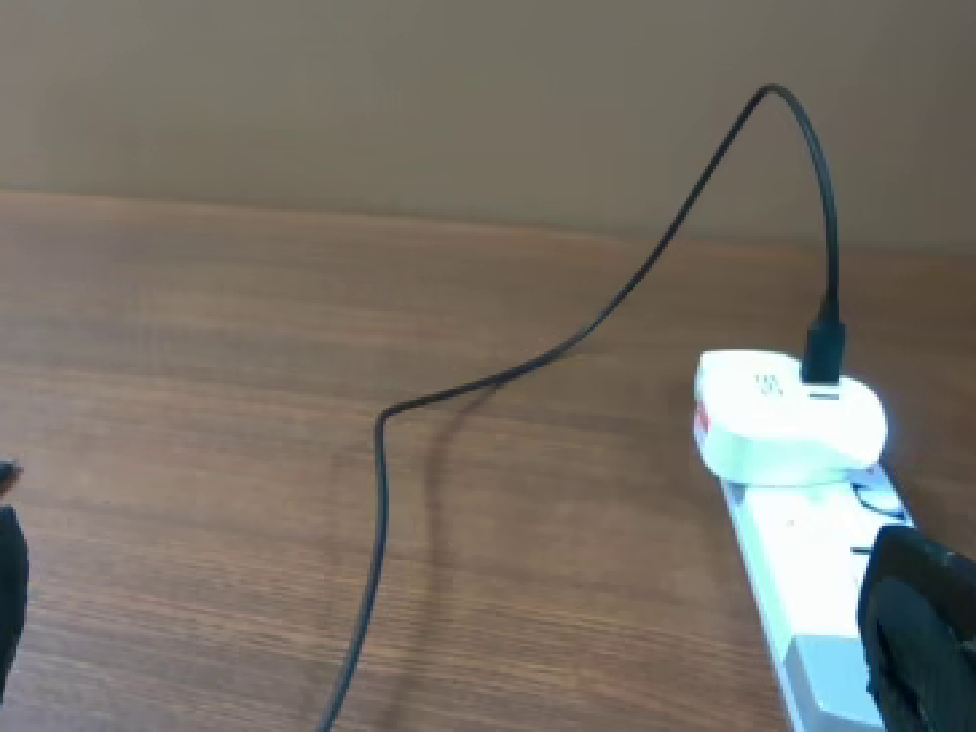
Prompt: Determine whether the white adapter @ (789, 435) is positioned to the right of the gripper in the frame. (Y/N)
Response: Y

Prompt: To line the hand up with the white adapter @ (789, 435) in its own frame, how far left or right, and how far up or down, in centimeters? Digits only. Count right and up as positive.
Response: 13.0, -13.1

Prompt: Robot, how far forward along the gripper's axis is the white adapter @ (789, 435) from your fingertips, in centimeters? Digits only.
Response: 19.9

